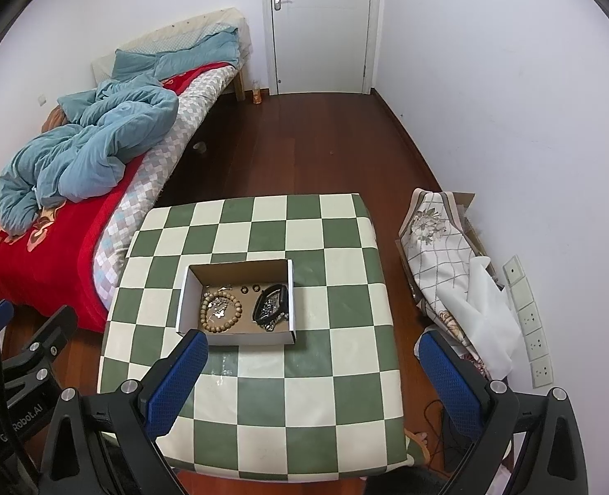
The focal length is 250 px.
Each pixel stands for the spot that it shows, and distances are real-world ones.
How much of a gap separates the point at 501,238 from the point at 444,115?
2.247ft

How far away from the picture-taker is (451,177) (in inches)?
40.42

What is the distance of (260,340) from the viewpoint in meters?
0.364

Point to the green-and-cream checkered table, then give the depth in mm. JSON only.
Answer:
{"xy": [298, 392], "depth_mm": 347}

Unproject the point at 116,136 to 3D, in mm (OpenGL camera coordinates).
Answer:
(-514, 308, -502)

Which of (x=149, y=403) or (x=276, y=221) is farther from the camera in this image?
(x=276, y=221)

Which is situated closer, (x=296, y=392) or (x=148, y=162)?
(x=296, y=392)

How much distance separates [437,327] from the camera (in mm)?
715

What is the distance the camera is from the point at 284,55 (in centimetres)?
174.7

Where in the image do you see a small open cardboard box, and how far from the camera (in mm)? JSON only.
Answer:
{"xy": [249, 338], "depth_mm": 355}

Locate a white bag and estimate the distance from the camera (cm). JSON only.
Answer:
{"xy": [451, 276], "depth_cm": 69.3}

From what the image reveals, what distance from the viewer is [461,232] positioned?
795 mm

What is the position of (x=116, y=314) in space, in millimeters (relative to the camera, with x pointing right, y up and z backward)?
(-404, -135, -419)

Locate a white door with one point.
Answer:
(321, 37)

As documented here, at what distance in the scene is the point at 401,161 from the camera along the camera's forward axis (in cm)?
142.1

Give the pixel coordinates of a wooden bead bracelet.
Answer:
[221,311]

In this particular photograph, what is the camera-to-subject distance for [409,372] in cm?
74.1

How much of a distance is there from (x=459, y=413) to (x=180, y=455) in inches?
17.12

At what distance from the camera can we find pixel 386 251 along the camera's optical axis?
3.410 ft

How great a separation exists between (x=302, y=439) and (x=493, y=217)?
92.5 centimetres

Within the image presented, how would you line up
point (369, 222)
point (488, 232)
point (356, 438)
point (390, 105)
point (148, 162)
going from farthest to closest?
point (390, 105), point (488, 232), point (148, 162), point (369, 222), point (356, 438)

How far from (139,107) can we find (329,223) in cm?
78.2

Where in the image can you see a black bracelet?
(271, 305)
